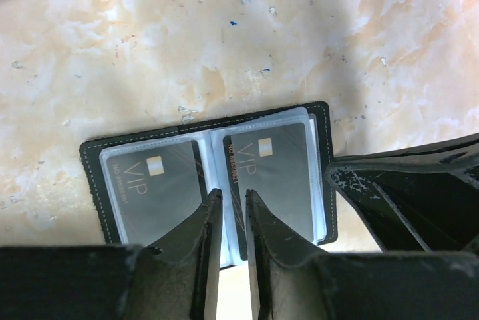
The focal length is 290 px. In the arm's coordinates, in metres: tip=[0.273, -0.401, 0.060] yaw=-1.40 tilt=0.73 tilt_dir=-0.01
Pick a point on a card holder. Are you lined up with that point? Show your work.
Card holder: pixel (188, 136)
Going straight down, the gripper lands at: (225, 183)
Offset right in the image ≈ -0.022 m
Offset up in the image ≈ 0.029 m
Image right, in the arm's axes = (cos(yaw), sin(yaw)) = (cos(-1.40), sin(-1.40)) = (0.170, -0.985)
Image up, in the arm's axes = (-sin(yaw), cos(yaw)) = (0.985, 0.170)
Move = offset right · image right + offset up · image up = -0.022 · (0.170, -0.985) + 0.029 · (0.985, 0.170) = (0.025, 0.027) m
Goal = tip + move = (0.273, -0.401) + (0.025, 0.027) = (0.298, -0.374) m
Distance to move = √(0.025² + 0.027²) = 0.037 m
Lined up (within 0.02 m)? 0.037 ≥ 0.02, so no
